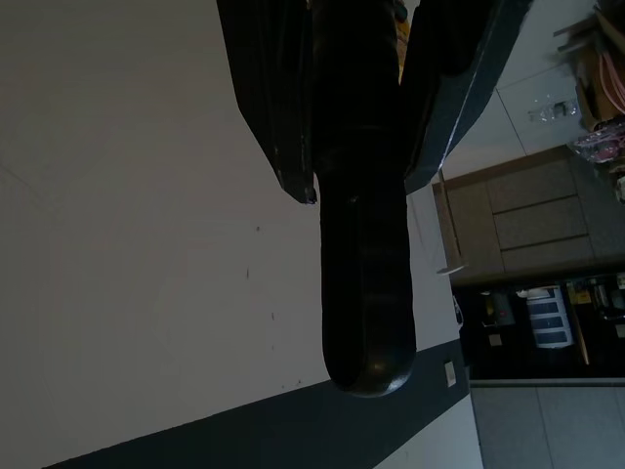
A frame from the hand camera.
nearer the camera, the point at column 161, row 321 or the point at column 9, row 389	point at column 9, row 389
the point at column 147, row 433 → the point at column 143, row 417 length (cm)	2.4
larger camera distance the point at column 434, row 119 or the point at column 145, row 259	point at column 145, row 259
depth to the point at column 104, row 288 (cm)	42.5
